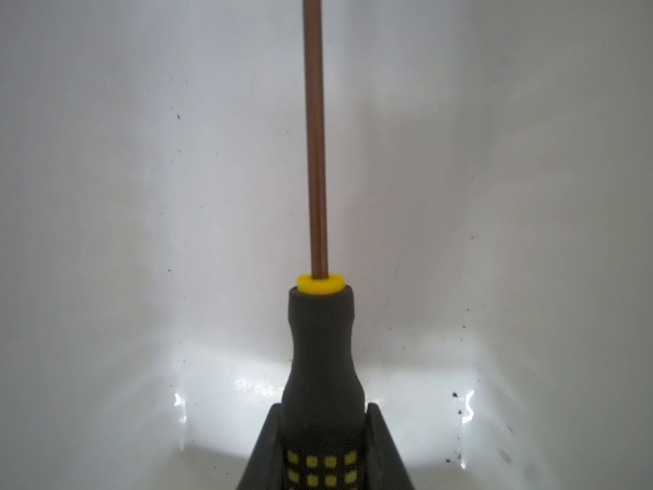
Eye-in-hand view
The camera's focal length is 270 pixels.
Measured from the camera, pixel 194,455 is 13.0 cm away.
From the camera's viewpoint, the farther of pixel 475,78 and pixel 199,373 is pixel 199,373.
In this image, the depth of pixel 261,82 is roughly 10.5 cm.
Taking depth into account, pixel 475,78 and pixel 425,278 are 7.0 cm apart.
